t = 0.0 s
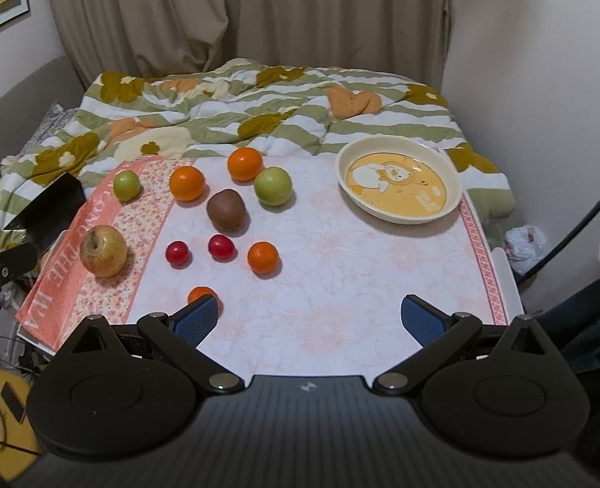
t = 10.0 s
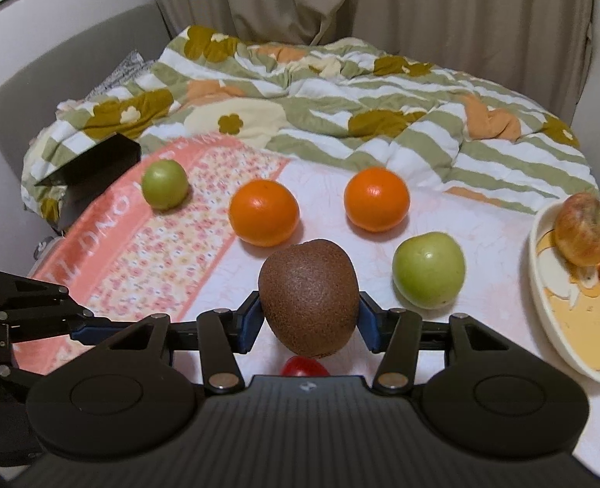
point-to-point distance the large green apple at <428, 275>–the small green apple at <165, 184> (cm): 25
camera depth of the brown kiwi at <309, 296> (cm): 13
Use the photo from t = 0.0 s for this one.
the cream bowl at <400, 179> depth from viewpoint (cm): 43
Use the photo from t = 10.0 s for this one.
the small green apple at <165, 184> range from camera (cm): 26
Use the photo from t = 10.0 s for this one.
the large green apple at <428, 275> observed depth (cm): 18
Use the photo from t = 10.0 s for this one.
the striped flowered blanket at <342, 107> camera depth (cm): 69
